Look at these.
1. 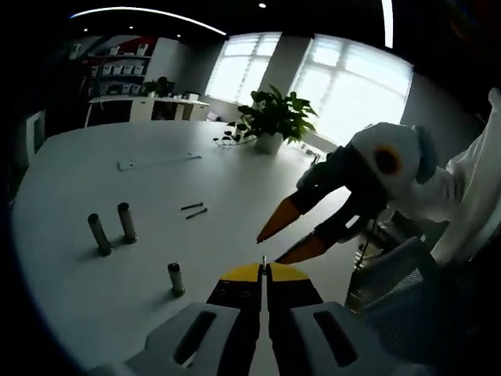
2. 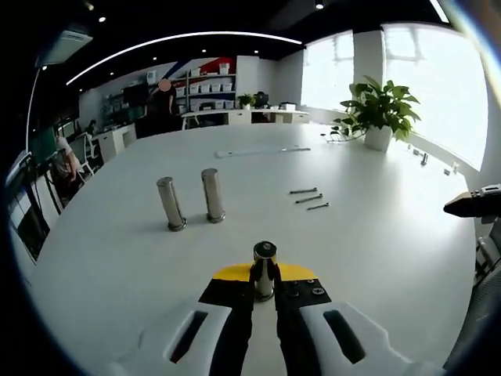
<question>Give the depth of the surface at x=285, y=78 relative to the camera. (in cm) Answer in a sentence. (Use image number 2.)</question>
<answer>It's roughly 410cm from the lens.</answer>
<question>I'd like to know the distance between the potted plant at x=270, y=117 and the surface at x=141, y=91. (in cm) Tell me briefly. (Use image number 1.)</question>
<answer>Just about 473cm.</answer>
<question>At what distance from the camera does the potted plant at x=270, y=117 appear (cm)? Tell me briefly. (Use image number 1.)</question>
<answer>About 76cm.</answer>
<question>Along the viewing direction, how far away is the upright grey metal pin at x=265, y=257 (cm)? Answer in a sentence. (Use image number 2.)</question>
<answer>I'd estimate 9cm.</answer>
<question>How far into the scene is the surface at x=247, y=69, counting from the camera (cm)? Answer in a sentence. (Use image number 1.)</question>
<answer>I'd say 277cm.</answer>
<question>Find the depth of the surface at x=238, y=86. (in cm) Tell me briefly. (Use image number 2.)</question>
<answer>Roughly 436cm.</answer>
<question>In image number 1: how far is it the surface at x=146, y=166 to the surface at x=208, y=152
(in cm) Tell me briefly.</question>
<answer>Around 27cm, point to point.</answer>
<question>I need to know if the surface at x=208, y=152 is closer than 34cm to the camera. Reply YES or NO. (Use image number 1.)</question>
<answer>NO.</answer>
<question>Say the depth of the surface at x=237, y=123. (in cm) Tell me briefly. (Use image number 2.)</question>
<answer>Estimated at 263cm.</answer>
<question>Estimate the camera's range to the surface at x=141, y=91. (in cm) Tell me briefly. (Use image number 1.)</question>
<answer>Roughly 307cm from the viewpoint.</answer>
